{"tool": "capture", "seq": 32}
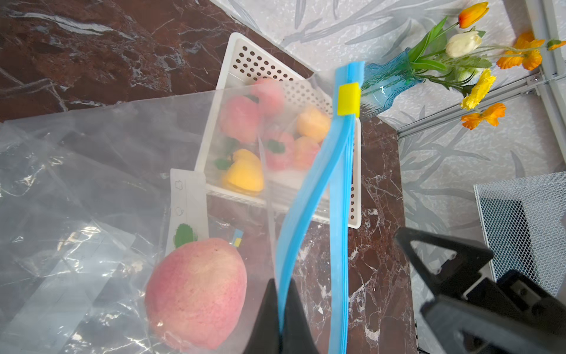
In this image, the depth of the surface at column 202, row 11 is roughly 15.7 in.
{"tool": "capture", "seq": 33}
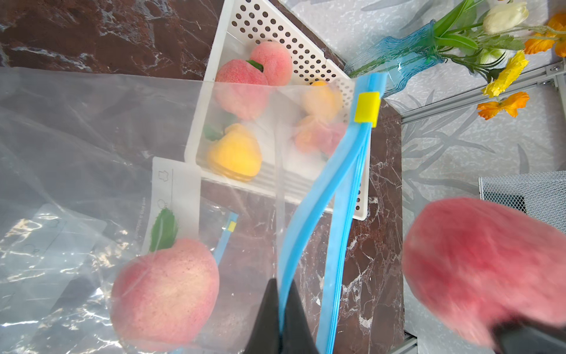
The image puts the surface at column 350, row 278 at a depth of 18.6 in.
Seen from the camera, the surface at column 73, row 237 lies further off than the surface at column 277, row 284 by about 4.6 in.
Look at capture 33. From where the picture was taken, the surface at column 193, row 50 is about 11.7 in away.
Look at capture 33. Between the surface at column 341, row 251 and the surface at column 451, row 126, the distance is 32.9 in.
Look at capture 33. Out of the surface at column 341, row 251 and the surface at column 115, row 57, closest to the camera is the surface at column 341, row 251.
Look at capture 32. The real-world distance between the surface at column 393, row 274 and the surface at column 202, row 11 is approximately 31.1 in.
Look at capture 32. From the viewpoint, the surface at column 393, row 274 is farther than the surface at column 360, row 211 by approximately 6.6 in.
